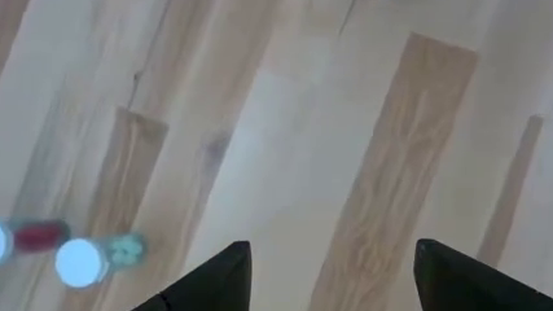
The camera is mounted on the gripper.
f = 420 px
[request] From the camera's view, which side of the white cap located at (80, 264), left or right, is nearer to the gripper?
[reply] right
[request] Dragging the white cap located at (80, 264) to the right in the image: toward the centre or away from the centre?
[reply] toward the centre
